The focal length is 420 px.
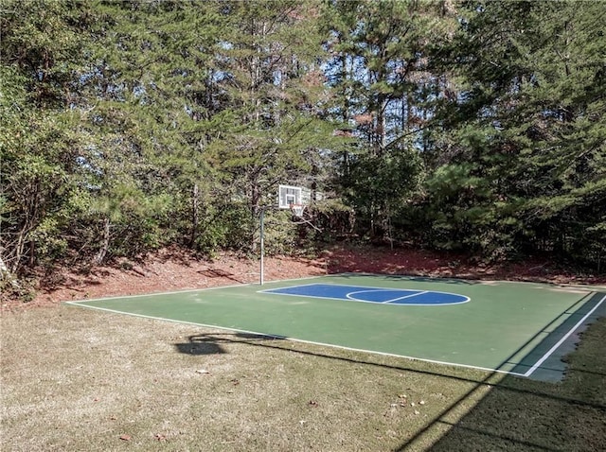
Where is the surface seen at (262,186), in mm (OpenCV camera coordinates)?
(-1294, -1264, 13547)

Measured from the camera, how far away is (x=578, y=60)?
11.0 metres

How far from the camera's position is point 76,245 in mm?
9930

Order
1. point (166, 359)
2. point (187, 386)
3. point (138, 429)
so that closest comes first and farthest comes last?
point (138, 429), point (187, 386), point (166, 359)

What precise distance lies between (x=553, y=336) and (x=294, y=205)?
322 inches

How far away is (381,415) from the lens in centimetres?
293

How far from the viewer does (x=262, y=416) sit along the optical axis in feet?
9.59

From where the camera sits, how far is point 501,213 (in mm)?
11820

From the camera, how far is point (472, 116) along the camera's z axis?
13328 millimetres

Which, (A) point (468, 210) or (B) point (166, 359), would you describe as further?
(A) point (468, 210)

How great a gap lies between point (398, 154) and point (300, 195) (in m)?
5.46

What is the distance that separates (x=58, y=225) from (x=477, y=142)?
36.7ft

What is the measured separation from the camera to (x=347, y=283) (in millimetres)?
11375

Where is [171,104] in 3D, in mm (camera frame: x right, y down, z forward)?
(-3130, -2904, 10055)

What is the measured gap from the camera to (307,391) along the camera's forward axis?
3379 millimetres

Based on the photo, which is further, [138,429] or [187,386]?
[187,386]

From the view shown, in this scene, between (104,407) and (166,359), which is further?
(166,359)

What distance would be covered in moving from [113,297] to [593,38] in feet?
43.3

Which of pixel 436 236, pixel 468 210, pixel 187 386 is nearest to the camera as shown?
pixel 187 386

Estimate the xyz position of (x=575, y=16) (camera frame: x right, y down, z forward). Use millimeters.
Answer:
(7078, -5453, 10953)

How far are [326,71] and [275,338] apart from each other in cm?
1535

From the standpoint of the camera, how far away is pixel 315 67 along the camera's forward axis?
1600 cm

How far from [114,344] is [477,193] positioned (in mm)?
11047
